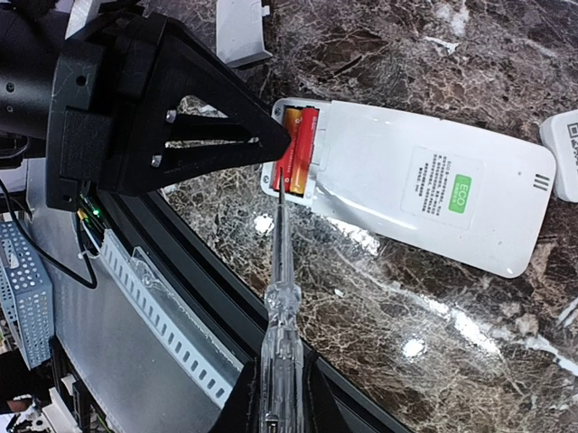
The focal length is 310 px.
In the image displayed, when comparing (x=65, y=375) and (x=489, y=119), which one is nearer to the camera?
(x=489, y=119)

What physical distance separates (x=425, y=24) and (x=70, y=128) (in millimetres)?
154

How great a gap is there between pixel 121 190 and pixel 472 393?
0.673 feet

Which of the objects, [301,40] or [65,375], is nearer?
[301,40]

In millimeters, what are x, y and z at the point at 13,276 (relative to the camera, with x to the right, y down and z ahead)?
(-458, 102, 386)

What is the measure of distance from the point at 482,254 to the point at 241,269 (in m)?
0.142

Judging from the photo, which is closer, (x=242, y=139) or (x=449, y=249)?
(x=449, y=249)

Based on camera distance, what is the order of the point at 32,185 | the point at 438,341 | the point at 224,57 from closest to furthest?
1. the point at 438,341
2. the point at 224,57
3. the point at 32,185

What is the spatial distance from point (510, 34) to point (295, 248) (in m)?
0.160

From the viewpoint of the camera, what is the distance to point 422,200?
0.114 metres

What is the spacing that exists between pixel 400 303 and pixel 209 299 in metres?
0.134

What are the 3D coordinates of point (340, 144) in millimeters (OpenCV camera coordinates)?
(27, -32, 133)

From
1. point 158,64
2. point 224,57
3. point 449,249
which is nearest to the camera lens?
point 158,64

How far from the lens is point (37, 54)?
75 millimetres

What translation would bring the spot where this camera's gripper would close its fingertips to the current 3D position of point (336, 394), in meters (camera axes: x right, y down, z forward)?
(0.036, 0.062, 0.080)

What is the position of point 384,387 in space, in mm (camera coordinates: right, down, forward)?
(61, 100, 156)

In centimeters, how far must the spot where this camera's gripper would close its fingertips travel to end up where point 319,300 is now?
8.1

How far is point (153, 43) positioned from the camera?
79mm

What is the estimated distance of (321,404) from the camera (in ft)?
0.207

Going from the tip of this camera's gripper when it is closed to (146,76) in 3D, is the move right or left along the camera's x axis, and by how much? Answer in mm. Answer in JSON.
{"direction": "left", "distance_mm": 41}

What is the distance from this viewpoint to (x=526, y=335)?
11.2 centimetres

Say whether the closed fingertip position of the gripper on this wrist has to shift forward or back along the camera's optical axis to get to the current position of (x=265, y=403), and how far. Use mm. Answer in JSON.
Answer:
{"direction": "back", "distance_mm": 26}

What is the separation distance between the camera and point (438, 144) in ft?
0.360

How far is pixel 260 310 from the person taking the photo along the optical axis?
19.4 cm

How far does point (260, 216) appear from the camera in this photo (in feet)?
0.602

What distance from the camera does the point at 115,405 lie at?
1.271ft

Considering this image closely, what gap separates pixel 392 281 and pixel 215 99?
4.68 inches
